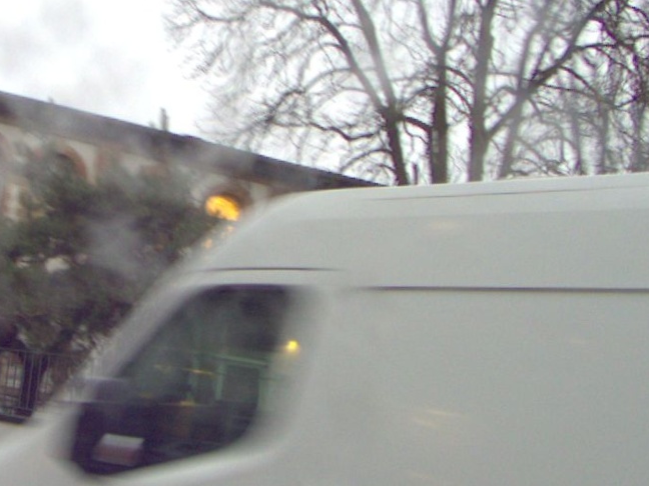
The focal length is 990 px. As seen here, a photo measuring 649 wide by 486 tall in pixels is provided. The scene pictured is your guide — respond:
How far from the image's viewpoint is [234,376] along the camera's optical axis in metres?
3.62

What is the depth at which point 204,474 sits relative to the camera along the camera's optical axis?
142 inches

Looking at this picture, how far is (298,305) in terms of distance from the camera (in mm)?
3960

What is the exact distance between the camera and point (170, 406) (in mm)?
3741

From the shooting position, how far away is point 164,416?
382 cm

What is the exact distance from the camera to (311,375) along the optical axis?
353cm

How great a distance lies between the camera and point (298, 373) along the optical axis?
3.53 meters

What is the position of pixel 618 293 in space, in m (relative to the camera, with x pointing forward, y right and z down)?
(3.21, 0.84, 0.16)

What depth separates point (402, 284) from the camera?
3530mm

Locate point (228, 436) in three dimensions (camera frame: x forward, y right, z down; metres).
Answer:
(3.70, -0.35, 0.70)

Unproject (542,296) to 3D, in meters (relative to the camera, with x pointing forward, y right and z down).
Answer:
(3.32, 0.65, 0.17)

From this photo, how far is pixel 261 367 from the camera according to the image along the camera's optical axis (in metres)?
3.64
